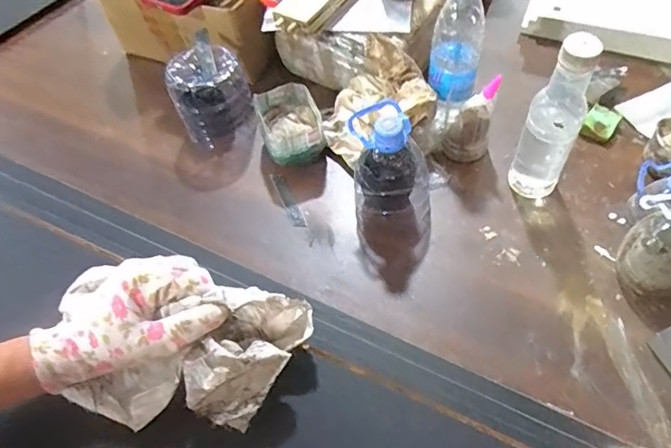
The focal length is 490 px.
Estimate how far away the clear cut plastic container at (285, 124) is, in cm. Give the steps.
Edges: (281, 85), (302, 164)
Actual span ≈ 11.7 cm
Apparent span = √((302 − 281)² + (164 − 85)²) = 82 px
Depth = focal length × actual span ÷ apparent span = 490 × 11.7 ÷ 82 = 69.9 cm
